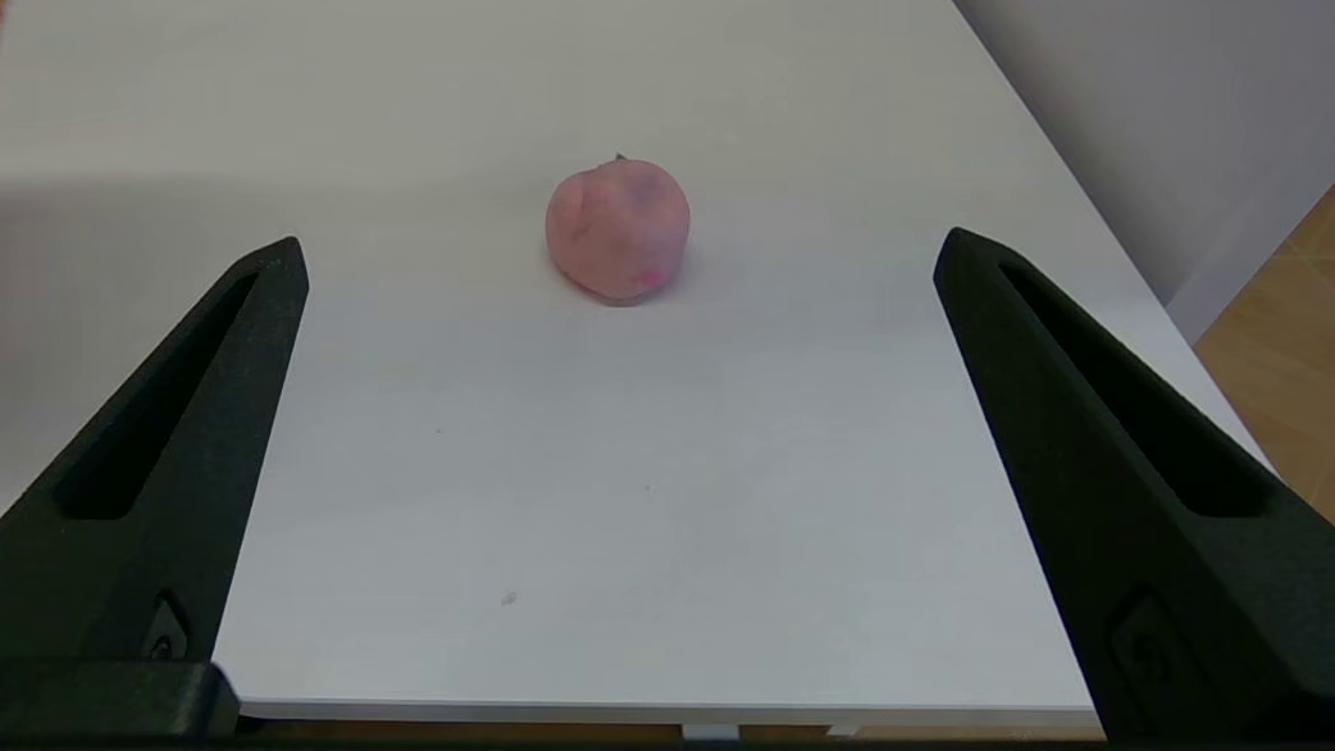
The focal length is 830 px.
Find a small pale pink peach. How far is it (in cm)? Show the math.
Location: (615, 228)
Edges: (604, 302), (629, 159)
Span in the image = sqrt((629 - 604)**2 + (302 - 159)**2) = 145 px
True span ~ 6.7 cm
Depth = focal length * true span / span in the image = 830 * 6.7 / 145 = 38.4 cm
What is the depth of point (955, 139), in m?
0.48
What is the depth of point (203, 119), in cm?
51.3
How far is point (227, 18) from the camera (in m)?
0.61
